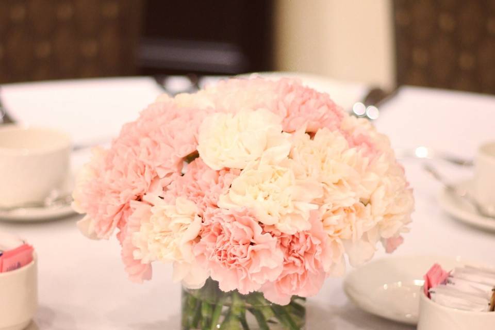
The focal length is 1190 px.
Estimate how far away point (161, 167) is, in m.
0.961
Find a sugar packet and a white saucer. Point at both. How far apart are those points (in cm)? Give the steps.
Sugar packet: pixel (458, 299), depth ≈ 97.2 cm
White saucer: pixel (393, 285), depth ≈ 112.2 cm
Offset across the image ≈ 3.5 cm
Depth offset = 112.2 - 97.2 = 15.0 cm
Total distance = √(offset across the image² + depth offset²) = √(3.5² + 15.0²) = 15.4 cm
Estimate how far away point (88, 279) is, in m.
1.161
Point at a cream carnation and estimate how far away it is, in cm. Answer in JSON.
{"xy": [275, 194], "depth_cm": 92.3}
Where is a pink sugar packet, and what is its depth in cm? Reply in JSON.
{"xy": [434, 278], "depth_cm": 99.2}
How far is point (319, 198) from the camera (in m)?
0.940
